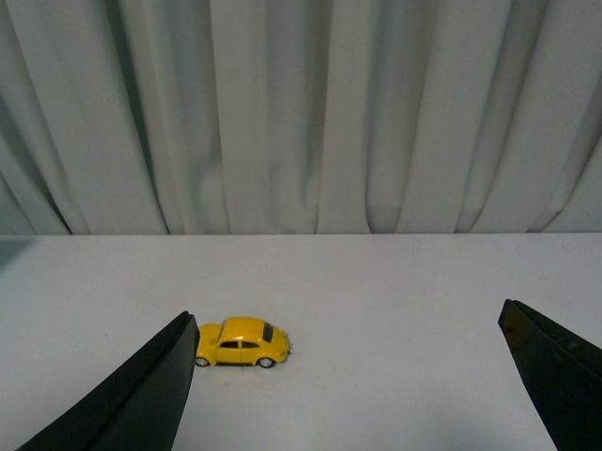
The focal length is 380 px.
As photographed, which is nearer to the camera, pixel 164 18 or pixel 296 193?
pixel 164 18

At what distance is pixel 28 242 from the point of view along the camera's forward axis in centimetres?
63.7

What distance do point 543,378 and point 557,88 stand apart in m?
0.483

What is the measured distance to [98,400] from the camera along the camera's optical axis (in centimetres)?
6.8

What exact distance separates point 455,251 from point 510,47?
0.299 metres

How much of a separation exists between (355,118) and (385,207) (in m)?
0.156

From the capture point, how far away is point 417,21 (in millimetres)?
446

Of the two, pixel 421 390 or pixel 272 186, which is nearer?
pixel 421 390

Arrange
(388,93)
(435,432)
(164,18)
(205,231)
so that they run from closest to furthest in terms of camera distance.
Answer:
(435,432) → (164,18) → (388,93) → (205,231)

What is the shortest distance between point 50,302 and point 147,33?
37.0cm

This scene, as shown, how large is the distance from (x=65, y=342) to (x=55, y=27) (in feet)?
1.167

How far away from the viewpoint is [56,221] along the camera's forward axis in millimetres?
591

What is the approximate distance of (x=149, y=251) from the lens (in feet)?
2.028

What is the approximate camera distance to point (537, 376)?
0.281 feet

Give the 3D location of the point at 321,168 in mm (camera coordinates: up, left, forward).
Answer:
(80, -29, 530)

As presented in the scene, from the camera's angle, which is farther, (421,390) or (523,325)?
(421,390)

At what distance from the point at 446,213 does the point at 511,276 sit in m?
0.135

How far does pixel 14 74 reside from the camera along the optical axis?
1.512 feet

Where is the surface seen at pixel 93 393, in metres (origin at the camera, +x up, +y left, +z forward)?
(-0.031, 0.039, 0.070)

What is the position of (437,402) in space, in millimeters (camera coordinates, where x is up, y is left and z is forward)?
(-174, -134, 367)

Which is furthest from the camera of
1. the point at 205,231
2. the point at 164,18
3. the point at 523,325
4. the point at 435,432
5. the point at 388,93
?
the point at 205,231

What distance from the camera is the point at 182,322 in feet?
0.305

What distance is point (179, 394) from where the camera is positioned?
8.8cm
